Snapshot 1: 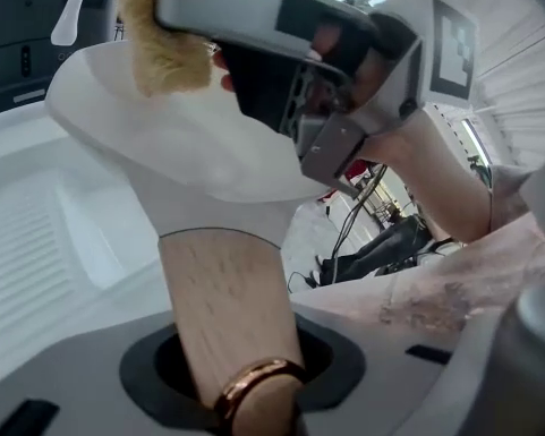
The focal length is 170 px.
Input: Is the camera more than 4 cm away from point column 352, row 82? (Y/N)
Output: Y
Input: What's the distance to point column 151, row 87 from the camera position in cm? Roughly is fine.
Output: 6 cm
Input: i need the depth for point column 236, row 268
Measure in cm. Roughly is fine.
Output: 7 cm
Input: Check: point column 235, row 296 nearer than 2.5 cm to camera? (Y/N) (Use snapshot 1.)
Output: N
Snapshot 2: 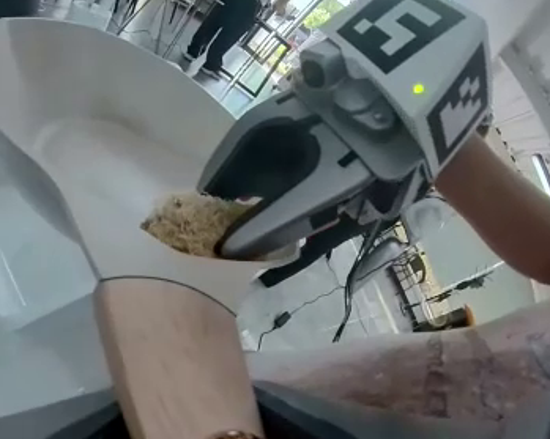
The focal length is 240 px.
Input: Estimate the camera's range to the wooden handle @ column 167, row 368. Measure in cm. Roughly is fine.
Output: 5 cm
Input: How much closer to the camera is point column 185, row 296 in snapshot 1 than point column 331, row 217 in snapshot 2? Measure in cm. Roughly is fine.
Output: 9 cm
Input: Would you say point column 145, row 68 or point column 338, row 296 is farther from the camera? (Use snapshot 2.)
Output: point column 338, row 296
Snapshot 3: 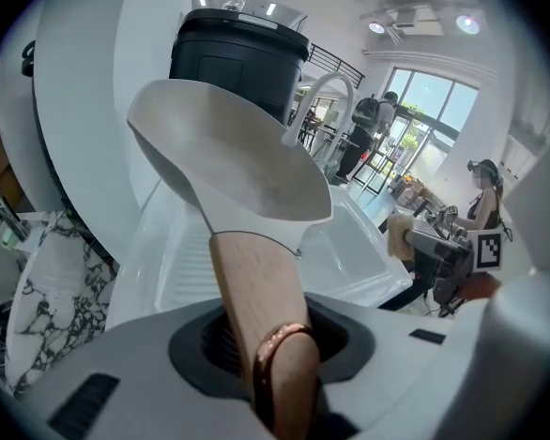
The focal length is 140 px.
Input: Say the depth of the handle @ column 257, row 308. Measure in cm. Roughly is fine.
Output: 6 cm
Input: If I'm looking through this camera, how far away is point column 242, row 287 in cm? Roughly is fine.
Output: 6 cm
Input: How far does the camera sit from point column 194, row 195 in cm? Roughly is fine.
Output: 8 cm
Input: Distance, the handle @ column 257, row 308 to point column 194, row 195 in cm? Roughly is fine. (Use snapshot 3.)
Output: 8 cm
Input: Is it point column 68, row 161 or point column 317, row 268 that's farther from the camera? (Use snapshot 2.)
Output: point column 317, row 268
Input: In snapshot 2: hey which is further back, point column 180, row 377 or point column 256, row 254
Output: point column 256, row 254
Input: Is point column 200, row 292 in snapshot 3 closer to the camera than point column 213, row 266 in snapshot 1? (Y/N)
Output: N
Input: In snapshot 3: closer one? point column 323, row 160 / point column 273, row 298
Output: point column 273, row 298
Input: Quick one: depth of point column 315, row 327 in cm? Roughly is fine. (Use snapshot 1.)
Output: 7 cm
